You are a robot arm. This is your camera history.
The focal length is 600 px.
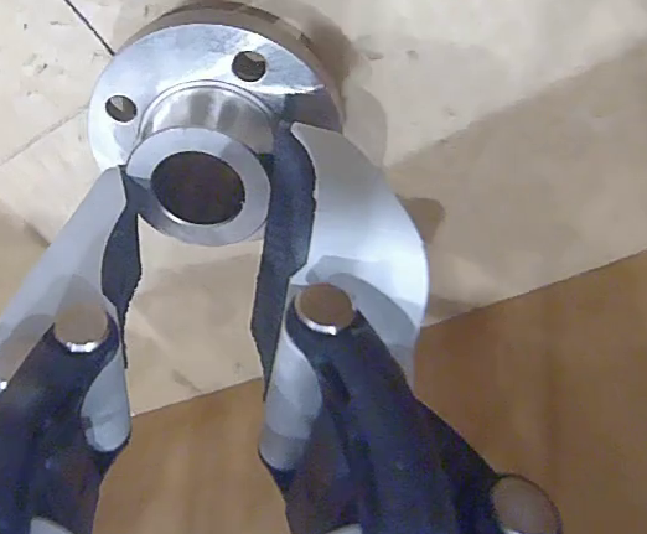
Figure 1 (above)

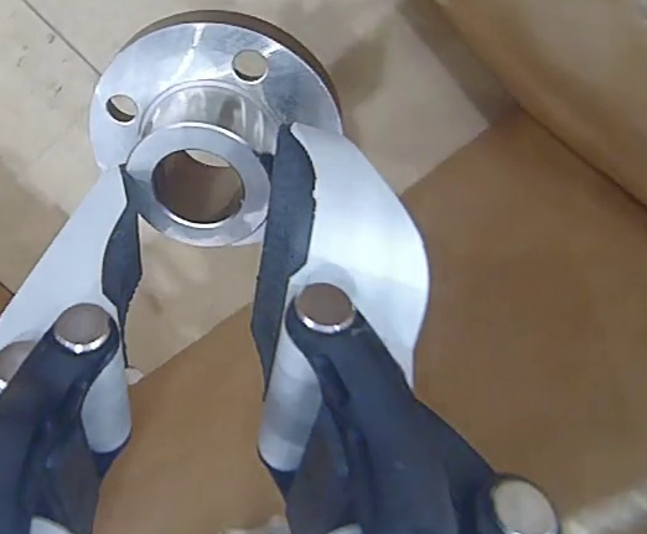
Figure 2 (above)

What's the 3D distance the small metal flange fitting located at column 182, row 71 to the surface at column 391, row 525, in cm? 9.1
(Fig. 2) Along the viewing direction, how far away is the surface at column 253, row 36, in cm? 11.4
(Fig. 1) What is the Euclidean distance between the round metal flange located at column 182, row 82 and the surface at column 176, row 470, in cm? 14.5
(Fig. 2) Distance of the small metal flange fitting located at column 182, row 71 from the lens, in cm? 11.7
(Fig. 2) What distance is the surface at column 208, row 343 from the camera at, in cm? 28.0
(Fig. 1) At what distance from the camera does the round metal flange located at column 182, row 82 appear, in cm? 11.7
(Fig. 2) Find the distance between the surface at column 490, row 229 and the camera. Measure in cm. 19.8
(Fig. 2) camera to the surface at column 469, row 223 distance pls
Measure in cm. 20.8
